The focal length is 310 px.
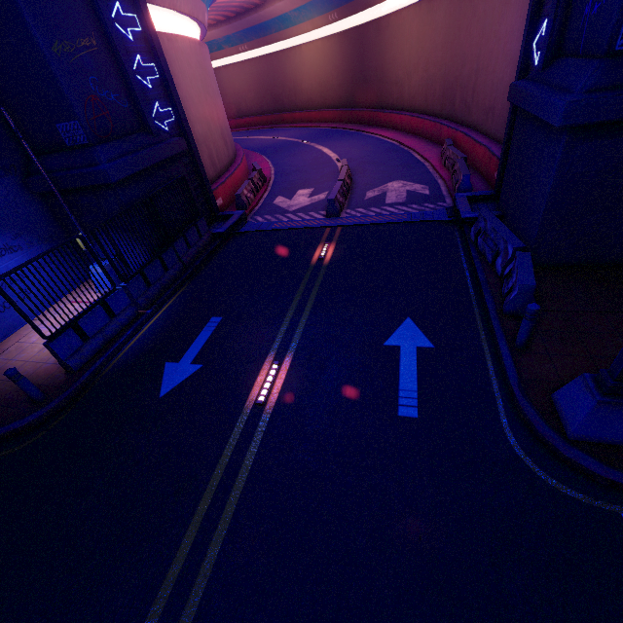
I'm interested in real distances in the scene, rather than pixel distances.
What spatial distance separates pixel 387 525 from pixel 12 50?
1462 cm

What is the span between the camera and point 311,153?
25719mm

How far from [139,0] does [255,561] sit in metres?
16.9

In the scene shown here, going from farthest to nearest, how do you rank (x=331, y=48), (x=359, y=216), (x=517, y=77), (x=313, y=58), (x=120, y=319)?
(x=313, y=58) → (x=331, y=48) → (x=359, y=216) → (x=517, y=77) → (x=120, y=319)

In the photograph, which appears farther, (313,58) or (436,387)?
(313,58)

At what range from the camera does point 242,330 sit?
347 inches

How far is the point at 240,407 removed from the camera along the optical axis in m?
6.74

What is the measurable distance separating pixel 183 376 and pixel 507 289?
819cm

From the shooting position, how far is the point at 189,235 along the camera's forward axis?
12.5 m

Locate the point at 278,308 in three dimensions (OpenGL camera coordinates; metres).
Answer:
(-0.98, 0.10, -9.38)

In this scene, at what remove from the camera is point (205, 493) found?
5430 millimetres

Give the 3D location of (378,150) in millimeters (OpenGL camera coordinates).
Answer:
(4863, 11750, -22719)

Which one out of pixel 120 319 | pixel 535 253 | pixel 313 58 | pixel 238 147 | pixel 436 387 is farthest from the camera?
pixel 313 58

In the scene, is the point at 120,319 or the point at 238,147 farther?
the point at 238,147

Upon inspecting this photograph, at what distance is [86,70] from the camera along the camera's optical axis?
31.4ft

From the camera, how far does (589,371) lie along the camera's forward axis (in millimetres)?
5828

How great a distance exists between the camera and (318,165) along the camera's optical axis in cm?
2202

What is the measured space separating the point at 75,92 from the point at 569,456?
48.4 feet

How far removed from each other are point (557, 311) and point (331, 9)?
35823mm

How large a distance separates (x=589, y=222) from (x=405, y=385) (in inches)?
244

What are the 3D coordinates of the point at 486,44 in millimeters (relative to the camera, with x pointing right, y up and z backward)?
(8261, 12633, -14727)

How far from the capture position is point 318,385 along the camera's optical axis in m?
6.84

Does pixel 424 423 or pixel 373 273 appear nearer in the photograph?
pixel 424 423
